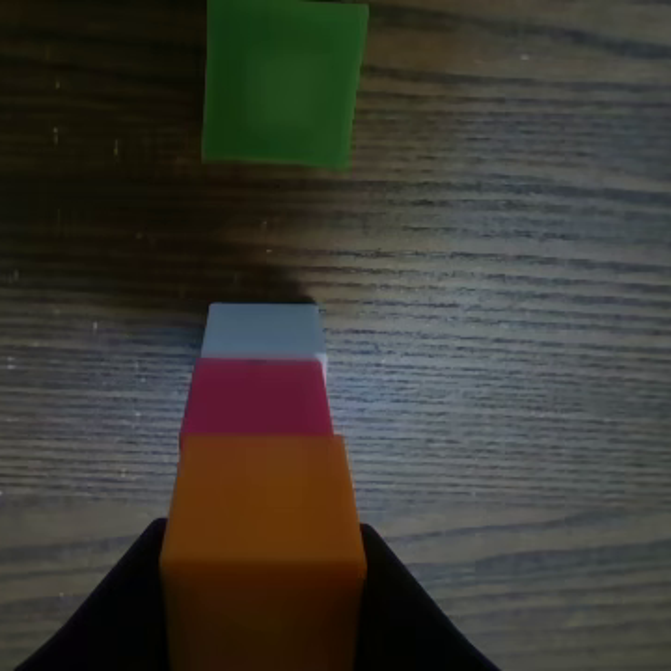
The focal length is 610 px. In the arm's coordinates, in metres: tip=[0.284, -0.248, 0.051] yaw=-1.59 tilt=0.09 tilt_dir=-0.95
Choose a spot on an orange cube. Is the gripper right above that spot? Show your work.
Orange cube: pixel (260, 560)
Where the gripper would land: (254, 560)
Offset right in the image ≈ 0.001 m
Offset up in the image ≈ 0.014 m
Image right, in the arm's axes = (cos(yaw), sin(yaw)) = (cos(-1.59), sin(-1.59)) = (-0.019, -1.000)
Image up, in the arm's axes = (-sin(yaw), cos(yaw)) = (1.000, -0.019)
Move = offset right × image right + offset up × image up = 0.001 × (-0.019, -1.000) + 0.014 × (1.000, -0.019) = (0.014, -0.001) m
Goal = tip + move = (0.284, -0.248) + (0.014, -0.001) = (0.298, -0.249) m
Length of the move = √(0.014² + (-0.001)²) = 0.014 m
Lined up (within 0.02 m)? 0.014 < 0.02, so yes
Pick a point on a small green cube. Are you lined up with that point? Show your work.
Small green cube: pixel (286, 45)
Where the gripper would land: (254, 560)
Offset right in the image ≈ 0.007 m
Offset up in the image ≈ 0.075 m
Image right, in the arm's axes = (cos(yaw), sin(yaw)) = (cos(-1.59), sin(-1.59)) = (-0.019, -1.000)
Image up, in the arm's axes = (-sin(yaw), cos(yaw)) = (1.000, -0.019)
Move = offset right × image right + offset up × image up = 0.007 × (-0.019, -1.000) + 0.075 × (1.000, -0.019) = (0.075, -0.008) m
Goal = tip + move = (0.284, -0.248) + (0.075, -0.008) = (0.359, -0.256) m
Length of the move = √(0.075² + (-0.008)²) = 0.075 m
Lined up (within 0.02 m)? 0.075 ≥ 0.02, so no
